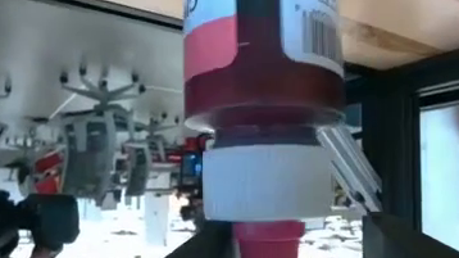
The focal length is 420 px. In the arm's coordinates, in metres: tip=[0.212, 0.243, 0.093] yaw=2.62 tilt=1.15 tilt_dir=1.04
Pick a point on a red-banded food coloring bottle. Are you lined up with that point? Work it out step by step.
Red-banded food coloring bottle: pixel (262, 77)
Where the gripper would land if it went straight down: above the image
Error right in the image ~ -0.013 m
Error up in the image ~ 0.027 m (as if seen from straight overhead; perspective puts the point's pixel below the landing spot)
Image right, in the arm's axes = (cos(yaw), sin(yaw)) = (cos(2.62), sin(2.62)) = (-0.867, 0.498)
Image up, in the arm's axes = (-sin(yaw), cos(yaw)) = (-0.498, -0.867)
Move = error right * image right + error up * image up = -0.013 * (-0.867, 0.498) + 0.027 * (-0.498, -0.867) = (-0.002, -0.030) m
Goal = tip + move = (0.212, 0.243) + (-0.002, -0.030) = (0.210, 0.213) m
Length of the move = sqrt((-0.002)**2 + (-0.030)**2) = 0.030 m
Lined up (within 0.02 m)? 0.030 >= 0.02, so no
